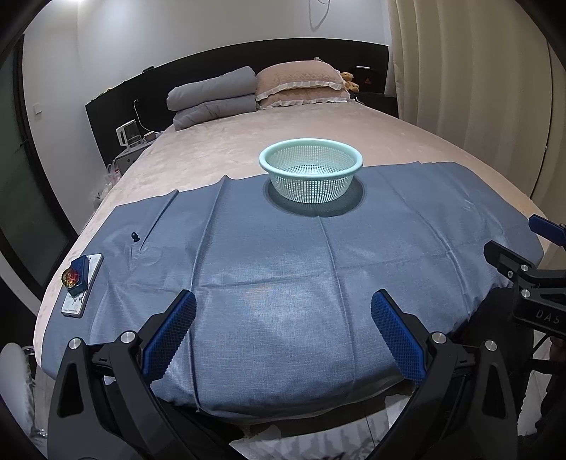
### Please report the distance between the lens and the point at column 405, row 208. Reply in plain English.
The point at column 405, row 208 has a depth from the camera of 15.2 in.

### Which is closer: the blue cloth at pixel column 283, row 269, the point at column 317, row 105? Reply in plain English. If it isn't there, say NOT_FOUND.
Between the blue cloth at pixel column 283, row 269 and the point at column 317, row 105, the one closer to the camera is the blue cloth at pixel column 283, row 269.

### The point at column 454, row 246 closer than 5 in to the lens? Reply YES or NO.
NO

